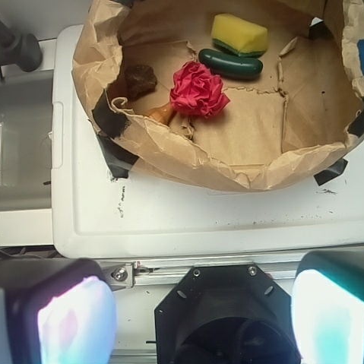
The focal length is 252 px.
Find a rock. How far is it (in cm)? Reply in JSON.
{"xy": [140, 80], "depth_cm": 27.6}
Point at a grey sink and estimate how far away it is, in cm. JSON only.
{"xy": [2, 148], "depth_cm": 38.8}
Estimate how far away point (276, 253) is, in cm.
28.1
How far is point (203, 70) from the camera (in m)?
0.25
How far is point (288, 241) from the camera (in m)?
0.28
